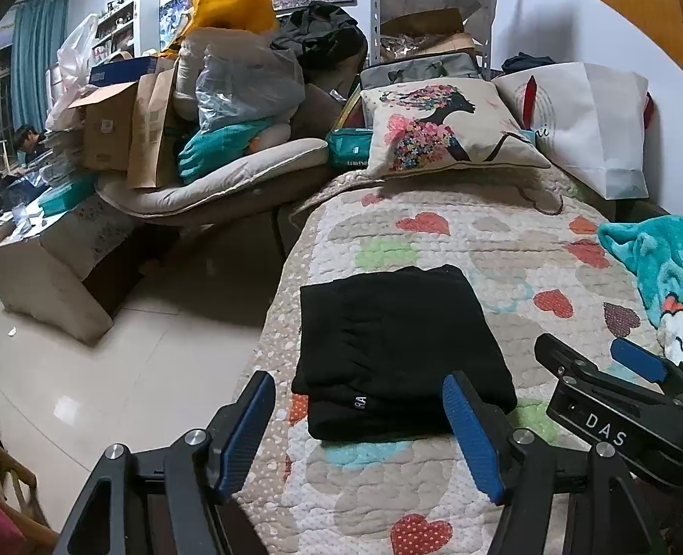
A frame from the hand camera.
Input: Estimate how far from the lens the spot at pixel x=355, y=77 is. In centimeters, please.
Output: 95.3 cm.
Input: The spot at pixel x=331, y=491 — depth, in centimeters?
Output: 20.0 cm.
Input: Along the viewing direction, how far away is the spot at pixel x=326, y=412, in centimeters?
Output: 22.7 cm.
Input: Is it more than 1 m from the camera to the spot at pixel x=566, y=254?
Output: Nope.
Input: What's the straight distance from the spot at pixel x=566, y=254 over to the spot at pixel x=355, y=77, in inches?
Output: 37.4 in.
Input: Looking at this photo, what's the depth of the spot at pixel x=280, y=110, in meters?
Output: 0.756 m.
